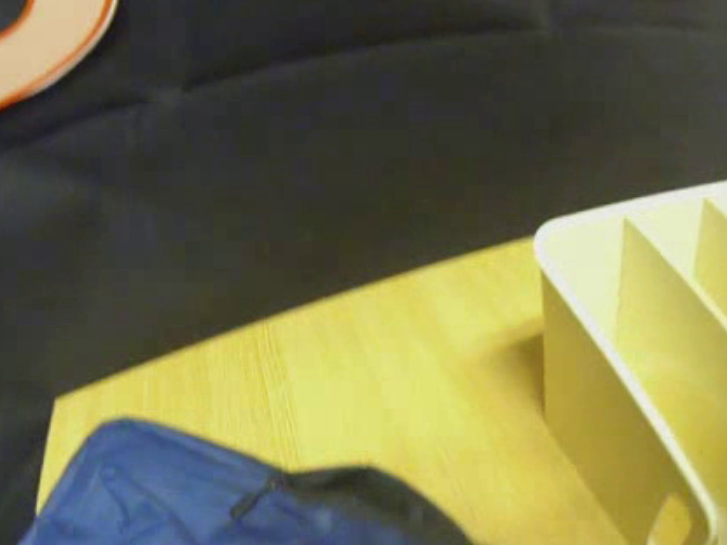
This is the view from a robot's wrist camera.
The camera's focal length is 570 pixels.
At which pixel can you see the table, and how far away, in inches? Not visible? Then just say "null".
x=374, y=378, 21.5 inches
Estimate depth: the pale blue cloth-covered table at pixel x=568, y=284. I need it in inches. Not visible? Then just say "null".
null
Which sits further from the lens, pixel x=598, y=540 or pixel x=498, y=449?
pixel x=498, y=449
